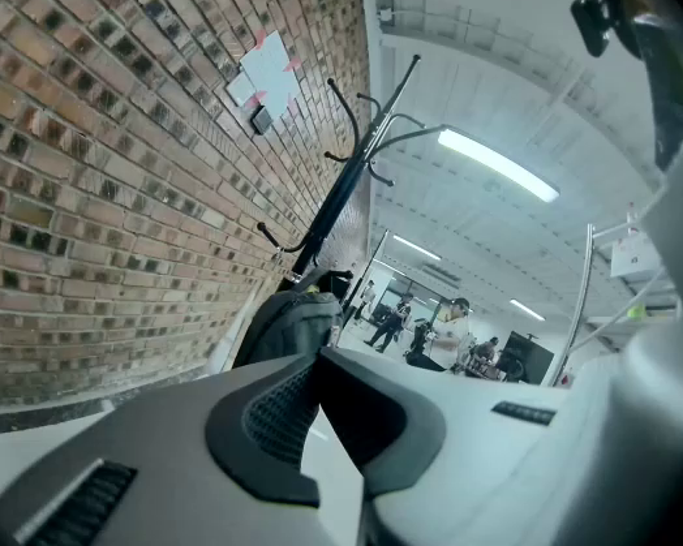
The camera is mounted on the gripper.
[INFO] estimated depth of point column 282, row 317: 33.6 cm
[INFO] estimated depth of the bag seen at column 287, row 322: 33.6 cm
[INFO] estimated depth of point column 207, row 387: 6.0 cm
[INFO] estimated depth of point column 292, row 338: 33.4 cm
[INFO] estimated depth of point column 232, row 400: 5.7 cm
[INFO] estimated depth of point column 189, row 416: 4.3 cm
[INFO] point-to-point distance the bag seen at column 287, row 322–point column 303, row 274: 15.8 cm
